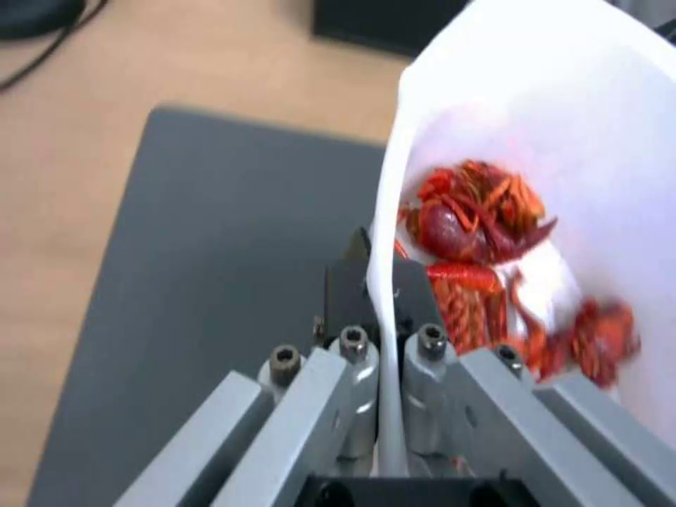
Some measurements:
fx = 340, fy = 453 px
The z-distance from the camera to the point at (78, 263) is 292 mm.
The point at (613, 23) sits 169 mm from the camera.
The point at (610, 324) lies at roughly 204 mm from the camera.
From the viewpoint of this photo, the point at (362, 53) is 522 mm away.
